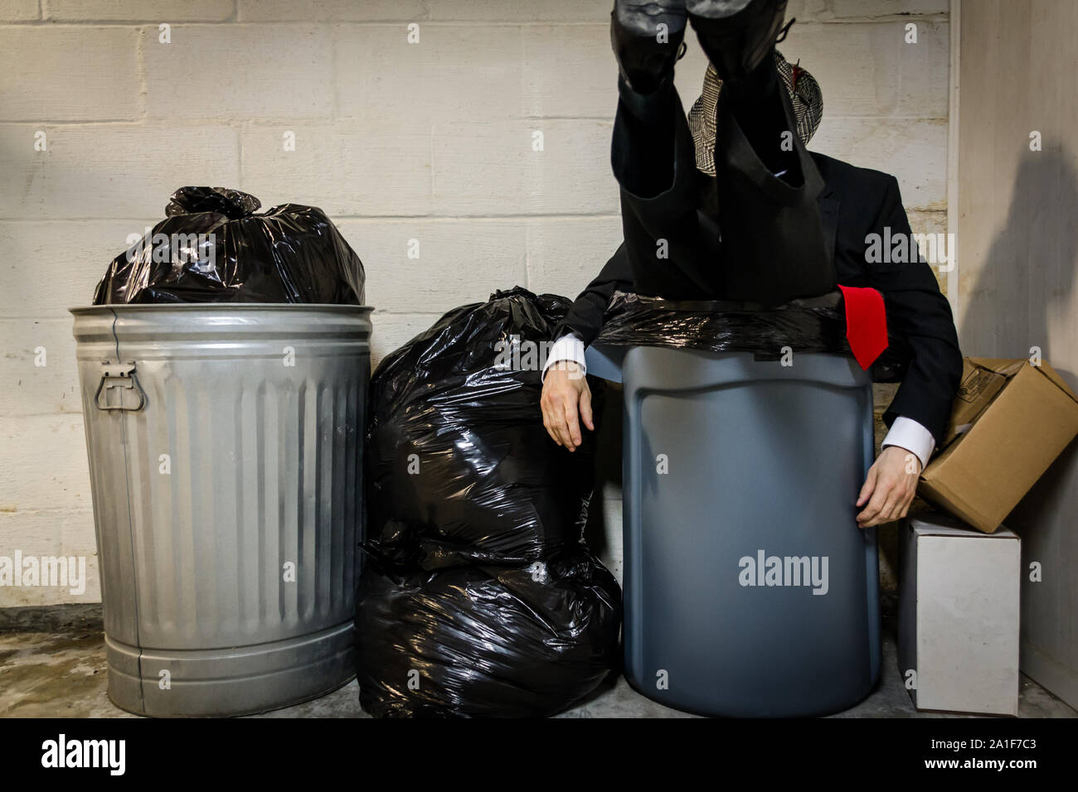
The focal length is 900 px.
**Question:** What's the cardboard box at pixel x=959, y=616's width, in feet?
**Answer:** It measures about 0.7 feet.

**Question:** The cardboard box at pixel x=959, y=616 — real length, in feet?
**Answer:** Roughly 1.1 feet.

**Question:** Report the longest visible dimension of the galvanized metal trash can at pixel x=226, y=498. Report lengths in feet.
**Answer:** Somewhere around 2.4 feet.

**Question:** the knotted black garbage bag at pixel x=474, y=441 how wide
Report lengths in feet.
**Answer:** 1.4 feet or so.

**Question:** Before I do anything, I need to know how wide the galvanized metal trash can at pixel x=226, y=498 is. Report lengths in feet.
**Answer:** Something like 1.5 feet.

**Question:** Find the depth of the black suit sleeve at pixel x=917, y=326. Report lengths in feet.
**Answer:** The camera is 5.1 feet from the black suit sleeve at pixel x=917, y=326.

